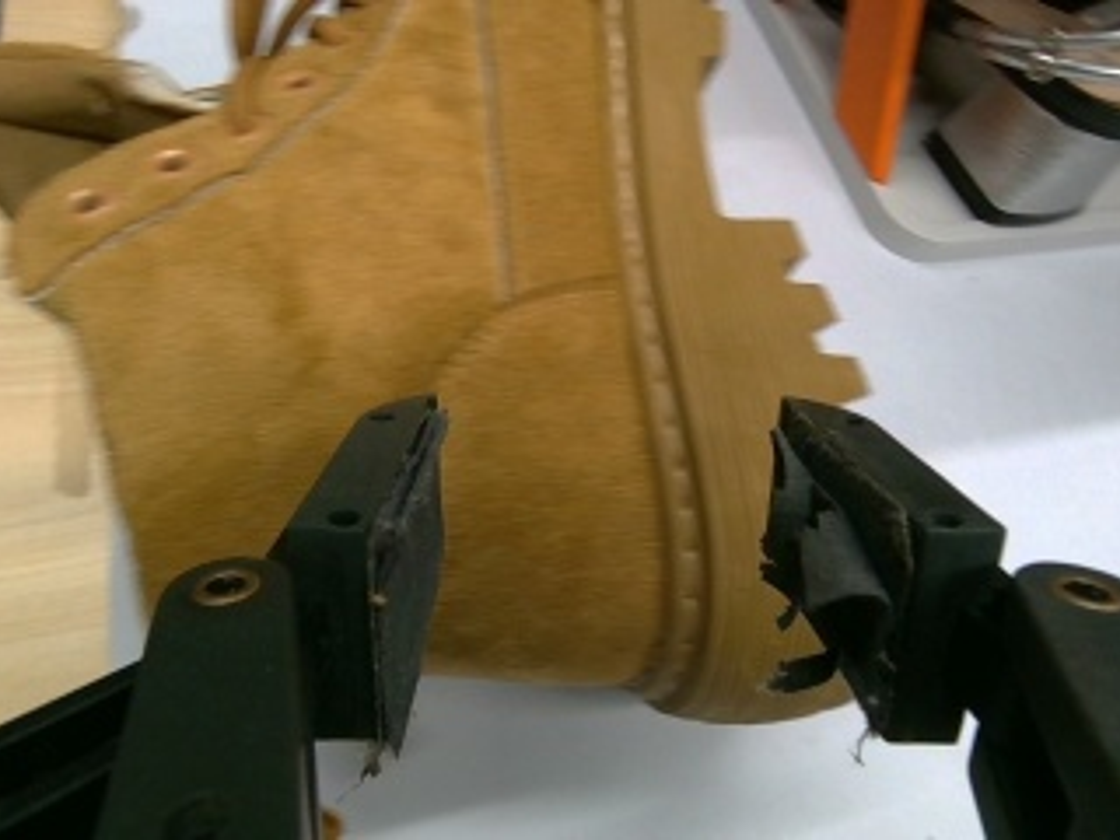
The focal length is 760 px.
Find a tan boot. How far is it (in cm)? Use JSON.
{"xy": [428, 222], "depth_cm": 13.2}
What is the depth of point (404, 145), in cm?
13.9
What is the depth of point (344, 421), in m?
0.11
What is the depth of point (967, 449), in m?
0.26
